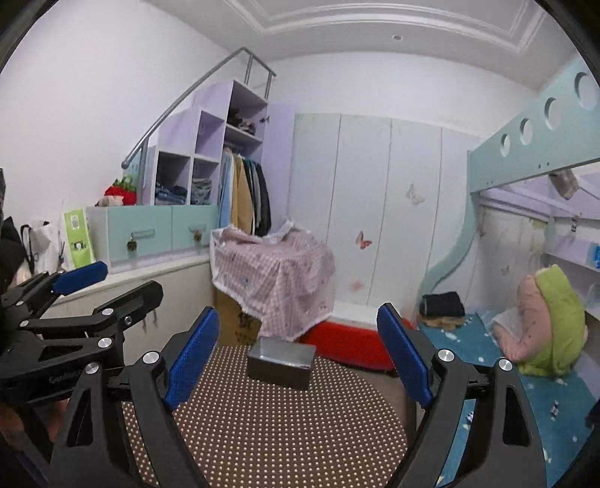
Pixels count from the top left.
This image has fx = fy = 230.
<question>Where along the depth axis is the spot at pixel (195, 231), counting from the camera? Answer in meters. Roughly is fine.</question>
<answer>~1.25 m</answer>
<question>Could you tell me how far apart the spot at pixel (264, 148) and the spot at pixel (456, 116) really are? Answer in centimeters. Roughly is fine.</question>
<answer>~162 cm</answer>
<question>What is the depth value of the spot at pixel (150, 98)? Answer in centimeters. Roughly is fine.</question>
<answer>~104 cm</answer>
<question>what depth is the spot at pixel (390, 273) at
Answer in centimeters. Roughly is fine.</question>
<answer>~165 cm</answer>
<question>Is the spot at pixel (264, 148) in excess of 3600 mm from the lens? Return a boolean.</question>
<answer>false</answer>
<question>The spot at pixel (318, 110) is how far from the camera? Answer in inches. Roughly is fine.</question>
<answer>~66 in</answer>
